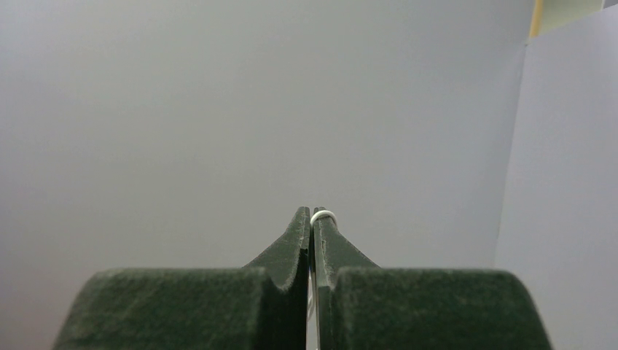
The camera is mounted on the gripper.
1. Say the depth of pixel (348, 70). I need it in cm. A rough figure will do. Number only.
60
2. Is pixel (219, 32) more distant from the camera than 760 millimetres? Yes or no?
No
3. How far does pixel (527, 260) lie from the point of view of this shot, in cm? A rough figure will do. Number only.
58
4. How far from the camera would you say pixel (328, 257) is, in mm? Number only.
87
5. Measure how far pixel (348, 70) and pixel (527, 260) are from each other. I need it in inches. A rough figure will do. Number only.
19
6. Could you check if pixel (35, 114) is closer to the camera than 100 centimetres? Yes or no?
Yes
